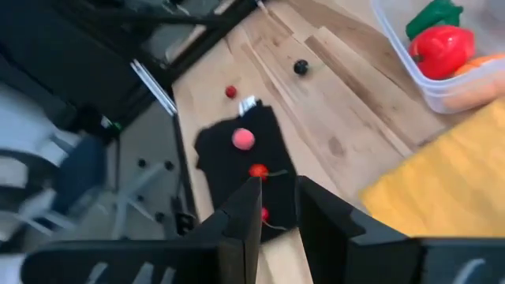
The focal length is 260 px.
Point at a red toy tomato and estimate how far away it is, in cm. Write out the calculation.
Location: (443, 46)
Opposite edges: (426, 29), (459, 67)
Apparent size = √((459 − 426)² + (67 − 29)²) = 50 px
Physical size ≈ 5.4 cm
Depth = focal length × physical size / apparent size = 260 × 5.4 / 50 = 28.1 cm
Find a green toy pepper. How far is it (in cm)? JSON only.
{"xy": [440, 13], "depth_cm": 29.5}
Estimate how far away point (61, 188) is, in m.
1.545
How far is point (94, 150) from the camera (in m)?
1.539
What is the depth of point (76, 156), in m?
1.627
